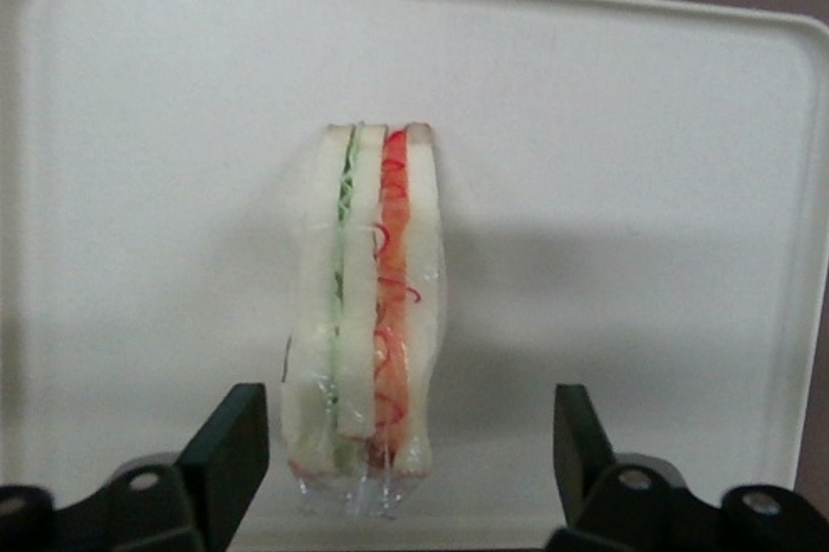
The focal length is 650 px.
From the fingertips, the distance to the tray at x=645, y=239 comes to 184 mm.
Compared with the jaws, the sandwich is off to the left.
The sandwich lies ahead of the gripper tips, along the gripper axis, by 50 mm.
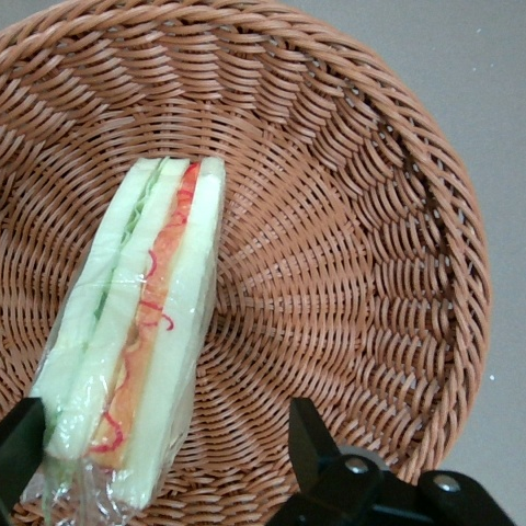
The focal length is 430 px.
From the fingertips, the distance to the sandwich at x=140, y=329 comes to 34 mm.
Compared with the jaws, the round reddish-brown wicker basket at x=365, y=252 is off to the right.
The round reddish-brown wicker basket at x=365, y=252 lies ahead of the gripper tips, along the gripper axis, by 74 mm.
